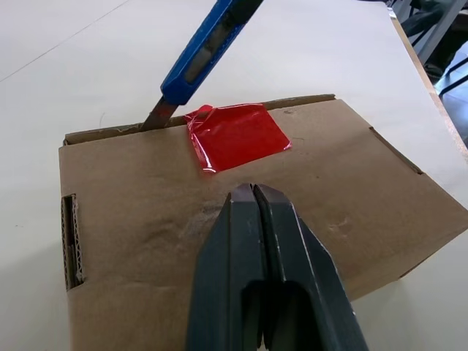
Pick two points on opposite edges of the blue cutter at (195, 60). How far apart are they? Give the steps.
Real size ≈ 1.4 cm
Endpoints: (182, 51), (209, 71)
Apparent size = √((209 − 182)² + (71 − 51)²) = 34 px
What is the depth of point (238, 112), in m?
0.147
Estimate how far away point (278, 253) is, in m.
0.061
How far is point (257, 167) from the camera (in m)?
0.123
